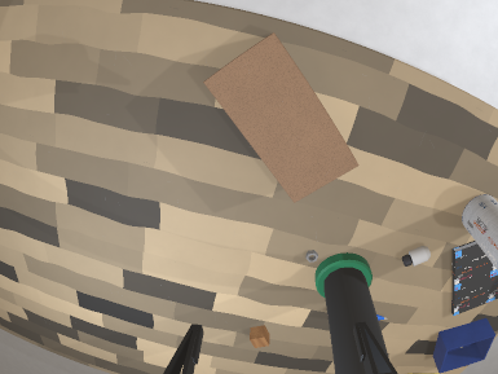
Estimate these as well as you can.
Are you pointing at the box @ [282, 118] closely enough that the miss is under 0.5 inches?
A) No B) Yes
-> A
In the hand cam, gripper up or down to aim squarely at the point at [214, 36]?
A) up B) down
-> A
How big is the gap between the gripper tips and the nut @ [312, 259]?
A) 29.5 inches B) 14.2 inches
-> B
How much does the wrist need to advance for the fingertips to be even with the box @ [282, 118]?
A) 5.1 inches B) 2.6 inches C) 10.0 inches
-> C
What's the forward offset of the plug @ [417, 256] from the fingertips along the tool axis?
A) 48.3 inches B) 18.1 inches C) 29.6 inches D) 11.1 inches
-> D
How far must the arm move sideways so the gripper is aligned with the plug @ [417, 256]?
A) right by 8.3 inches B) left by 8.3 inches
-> A
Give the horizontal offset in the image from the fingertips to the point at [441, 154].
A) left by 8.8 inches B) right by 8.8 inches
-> B
